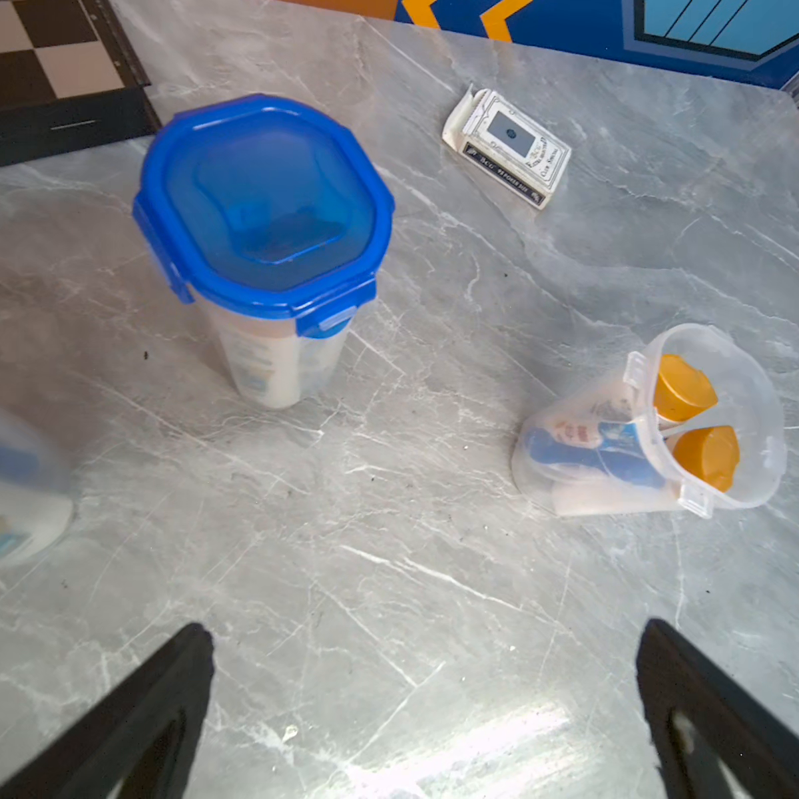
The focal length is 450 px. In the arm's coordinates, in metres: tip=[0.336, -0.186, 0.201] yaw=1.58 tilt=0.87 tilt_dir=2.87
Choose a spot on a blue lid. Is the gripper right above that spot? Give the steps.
Blue lid: at (262, 212)
Where the gripper would land: (327, 597)
Error right in the picture ~ -0.049 m
Error up in the picture ~ 0.124 m
Picture right, in the arm's axes = (cos(yaw), sin(yaw)) = (cos(1.58), sin(1.58)) = (-0.009, 1.000)
Picture up, in the arm's axes = (-sin(yaw), cos(yaw)) = (-1.000, -0.009)
Move = error right * picture right + error up * picture up = -0.049 * (-0.009, 1.000) + 0.124 * (-1.000, -0.009) = (-0.124, -0.050) m
New position = tip + move = (0.336, -0.186) + (-0.124, -0.050) = (0.212, -0.236) m
Distance to move = sqrt((-0.124)**2 + (-0.050)**2) = 0.134 m
Lined up (within 0.02 m)? 0.134 >= 0.02, so no
